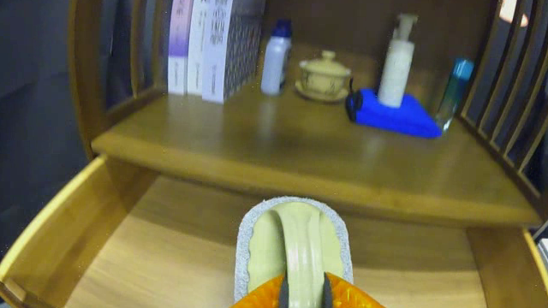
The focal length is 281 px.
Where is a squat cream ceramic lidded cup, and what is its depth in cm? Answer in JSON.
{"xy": [325, 75], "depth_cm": 39.9}
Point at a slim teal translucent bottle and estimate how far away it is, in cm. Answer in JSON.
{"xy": [454, 89], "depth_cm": 41.5}
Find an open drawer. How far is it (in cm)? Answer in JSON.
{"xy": [127, 249], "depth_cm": 26.2}
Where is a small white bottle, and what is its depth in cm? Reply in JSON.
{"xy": [275, 60], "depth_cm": 38.9}
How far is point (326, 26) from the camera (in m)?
0.463
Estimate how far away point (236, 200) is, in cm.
36.7
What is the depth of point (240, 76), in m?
0.425
